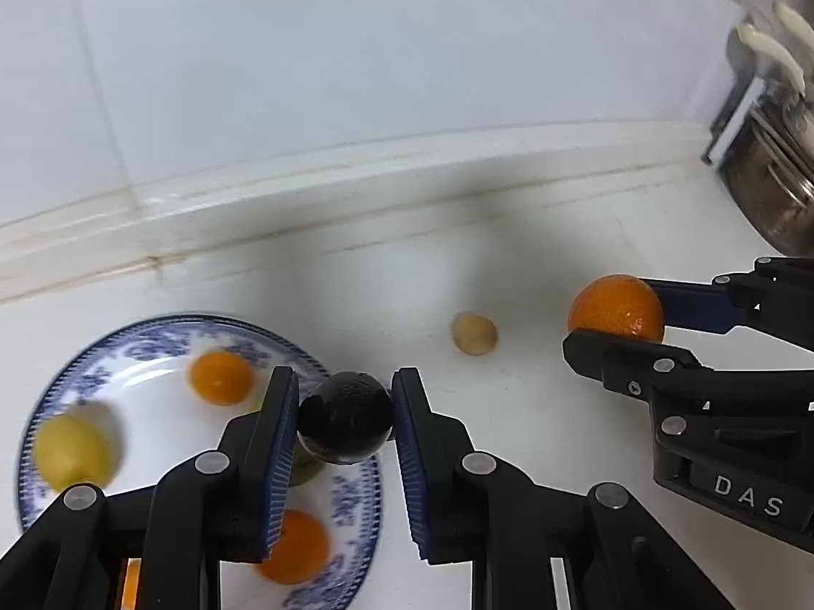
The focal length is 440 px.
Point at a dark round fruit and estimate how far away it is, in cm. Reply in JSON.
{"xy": [347, 417], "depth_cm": 11.4}
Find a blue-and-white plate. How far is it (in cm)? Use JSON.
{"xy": [131, 382], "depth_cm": 25.2}
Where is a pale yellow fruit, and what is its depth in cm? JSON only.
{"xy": [70, 450], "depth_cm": 18.8}
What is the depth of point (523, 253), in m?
0.349
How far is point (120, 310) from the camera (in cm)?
29.1
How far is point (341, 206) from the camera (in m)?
0.342
